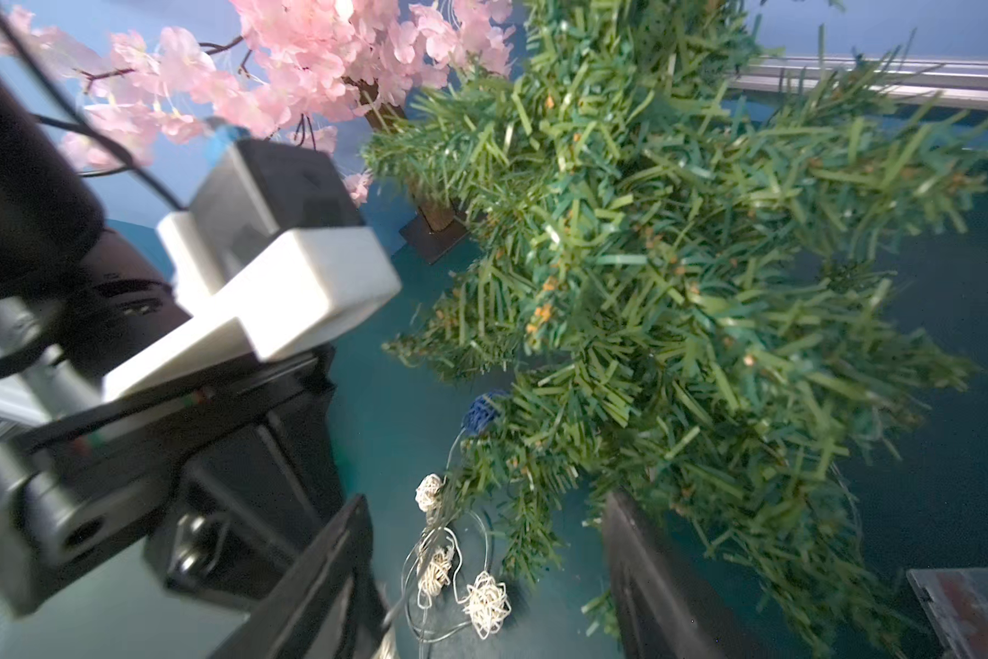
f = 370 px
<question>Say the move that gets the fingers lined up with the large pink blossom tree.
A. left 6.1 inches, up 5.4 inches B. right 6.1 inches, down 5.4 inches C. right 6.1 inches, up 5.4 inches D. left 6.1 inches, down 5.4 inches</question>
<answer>A. left 6.1 inches, up 5.4 inches</answer>
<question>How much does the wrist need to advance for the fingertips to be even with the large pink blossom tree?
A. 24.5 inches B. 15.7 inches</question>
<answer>B. 15.7 inches</answer>
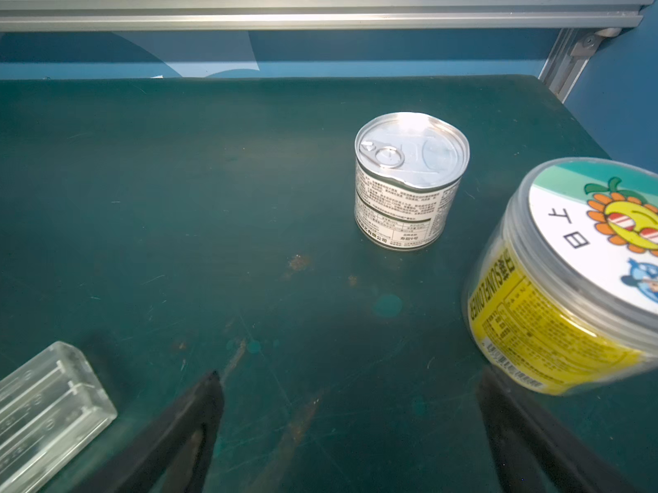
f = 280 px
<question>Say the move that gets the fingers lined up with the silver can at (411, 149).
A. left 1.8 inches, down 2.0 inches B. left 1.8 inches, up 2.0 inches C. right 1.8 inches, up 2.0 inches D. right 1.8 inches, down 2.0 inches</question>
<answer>C. right 1.8 inches, up 2.0 inches</answer>
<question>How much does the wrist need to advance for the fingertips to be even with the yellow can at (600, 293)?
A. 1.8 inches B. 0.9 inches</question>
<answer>B. 0.9 inches</answer>
